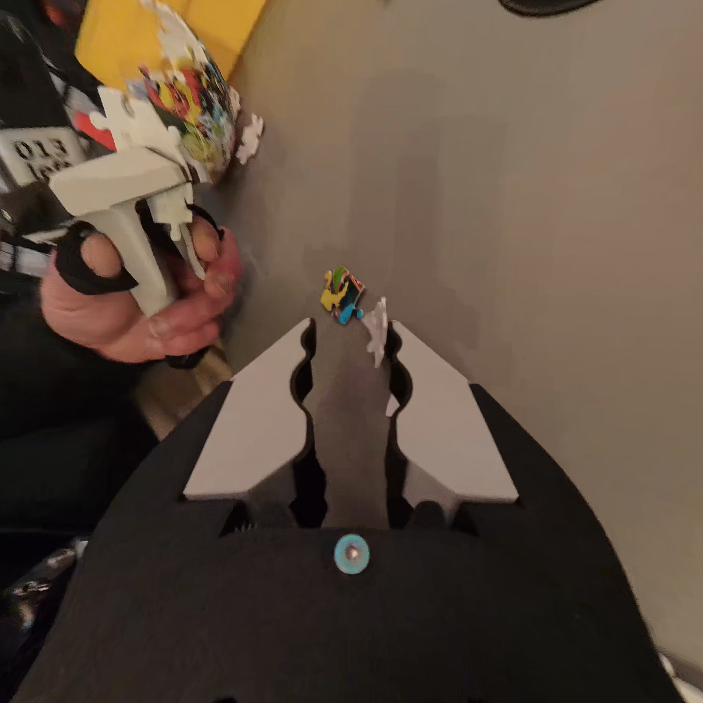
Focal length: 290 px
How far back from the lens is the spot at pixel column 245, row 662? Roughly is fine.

4 centimetres

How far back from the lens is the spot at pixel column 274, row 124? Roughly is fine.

24 centimetres

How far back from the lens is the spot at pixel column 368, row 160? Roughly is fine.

18 centimetres

